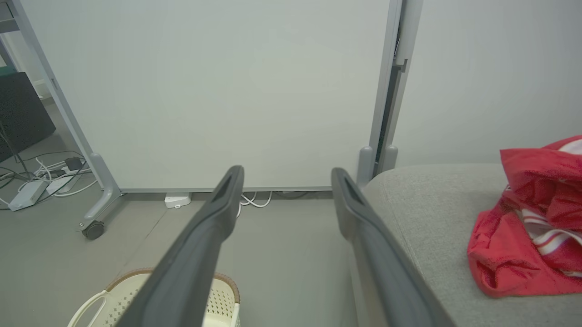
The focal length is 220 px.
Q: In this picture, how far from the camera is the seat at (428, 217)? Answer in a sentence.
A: Its depth is about 30.9 cm.
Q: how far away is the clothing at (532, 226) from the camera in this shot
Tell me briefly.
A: Around 23.5 cm.
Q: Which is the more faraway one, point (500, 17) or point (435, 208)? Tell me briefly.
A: Point (500, 17).
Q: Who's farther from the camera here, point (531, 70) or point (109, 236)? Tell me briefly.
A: Probably point (109, 236).
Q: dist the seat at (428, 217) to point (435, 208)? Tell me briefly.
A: roughly 2.3 cm
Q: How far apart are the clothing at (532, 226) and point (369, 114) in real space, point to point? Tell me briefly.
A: approx 48.2 cm
